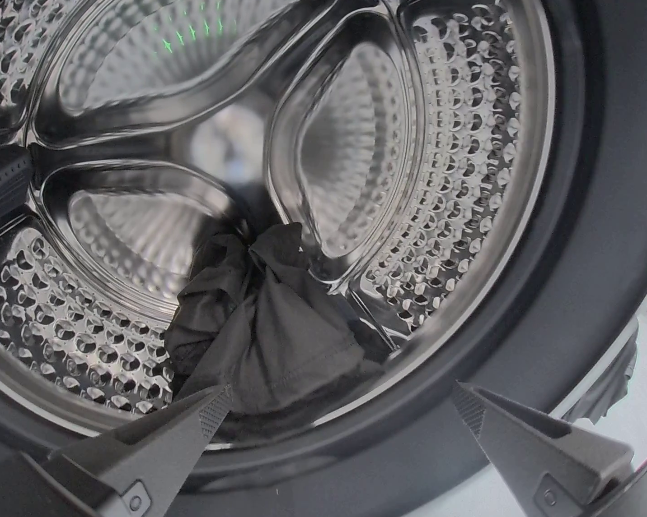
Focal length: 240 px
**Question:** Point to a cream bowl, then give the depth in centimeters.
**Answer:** Not in this picture.

